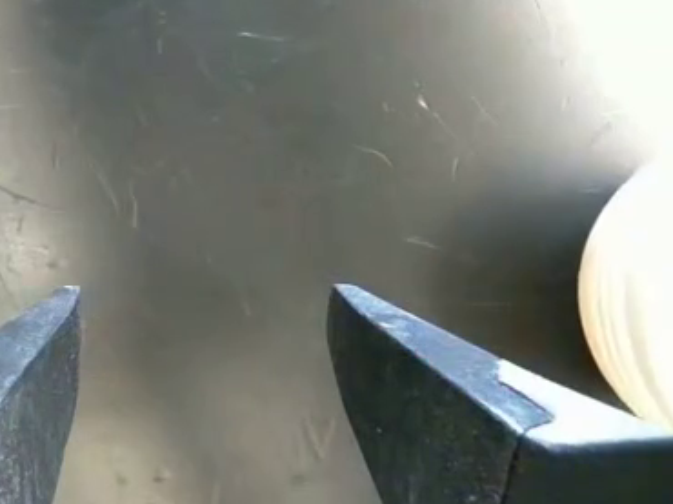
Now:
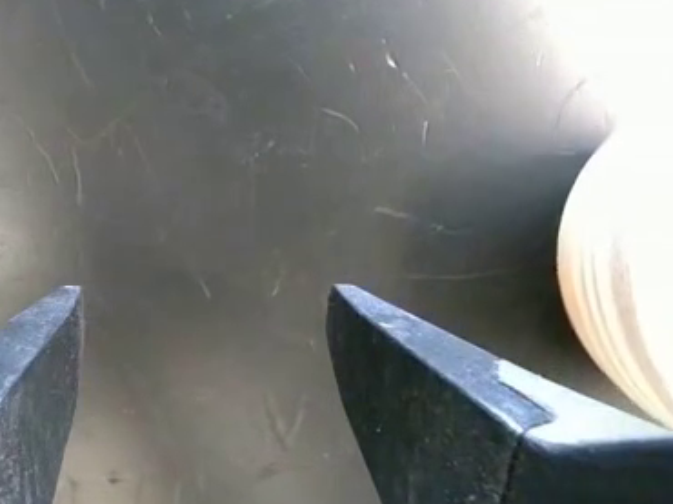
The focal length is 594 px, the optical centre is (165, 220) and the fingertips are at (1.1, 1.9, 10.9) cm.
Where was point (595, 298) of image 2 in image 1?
[610, 325]
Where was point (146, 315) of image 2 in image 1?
[187, 328]
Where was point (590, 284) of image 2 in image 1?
[606, 311]
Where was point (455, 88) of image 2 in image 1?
[485, 129]
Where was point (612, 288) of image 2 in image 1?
[625, 317]
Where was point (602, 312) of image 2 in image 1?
[617, 338]
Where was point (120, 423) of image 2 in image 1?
[158, 426]
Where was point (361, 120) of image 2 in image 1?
[394, 157]
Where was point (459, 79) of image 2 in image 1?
[488, 120]
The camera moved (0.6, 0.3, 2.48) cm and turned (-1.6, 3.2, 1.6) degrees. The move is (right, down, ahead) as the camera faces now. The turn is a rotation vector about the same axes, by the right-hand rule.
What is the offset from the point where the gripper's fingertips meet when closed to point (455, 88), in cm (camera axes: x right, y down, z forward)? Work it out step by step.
Match in image 1: (485, 129)
Lens distortion: small
Without the rotation = (485, 129) rotated by (1.6, -3.2, -1.6) degrees = (442, 106)
Parallax in y = 106 − 88 = 18 px
Pixels from centre = 106 − 220 = -114 px
Depth = (focal length × move down − pixels from centre × move ahead) ÷ parallax = (594 × 0.3 − (-114) × 2.48) ÷ 18 = (178.2 − (-282.72)) ÷ 18 = 460.92 ÷ 18 = 25.6 cm
Right of the camera ≈ 12.7 cm
Down from the camera ≈ -5.8 cm
Offset = (right, down, depth) − fingertips = (12.7, -5.8, 25.6) − (1.1, 1.9, 10.9) = (11.6, -7.7, 14.7) cm
Between the fingers? no
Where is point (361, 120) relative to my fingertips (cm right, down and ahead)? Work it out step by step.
Match in image 1: (394, 157)
Lens distortion: small
Without the rotation = (394, 157) rotated by (1.6, -3.2, -1.6) degrees = (355, 136)
Parallax in y = 136 − 120 = 16 px
Pixels from centre = 136 − 220 = -84 px
Depth = (focal length × move down − pixels from centre × move ahead) ÷ parallax = (594 × 0.3 − (-84) × 2.48) ÷ 16 = (178.2 − (-208.32)) ÷ 16 = 386.52 ÷ 16 = 24.2 cm
Right of the camera = (x − centre x) × depth ÷ focal length = (361 − 165) × 24.2 ÷ 594 = 8.0 cm
Down from the camera = (y − centre y) × depth ÷ focal length = (120 − 220) × 24.2 ÷ 594 = -4.1 cm
Offset = (right, down, depth) − fingertips = (8.0, -4.1, 24.2) − (1.1, 1.9, 10.9) = (6.9, -6.0, 13.3) cm
Between the fingers? no
